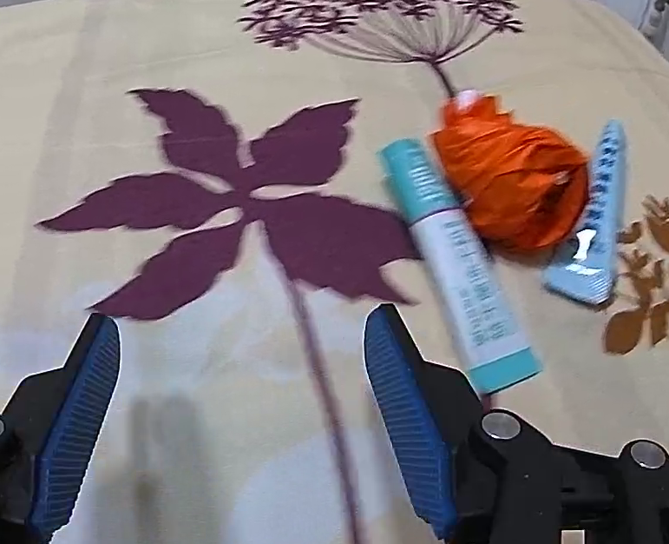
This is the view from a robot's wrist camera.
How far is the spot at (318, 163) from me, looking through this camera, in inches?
7.6 in
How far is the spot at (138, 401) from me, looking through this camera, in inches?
5.3 in
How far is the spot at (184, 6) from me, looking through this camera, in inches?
10.2 in
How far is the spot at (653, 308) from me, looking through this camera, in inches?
6.6 in
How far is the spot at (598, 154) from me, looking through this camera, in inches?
7.6 in
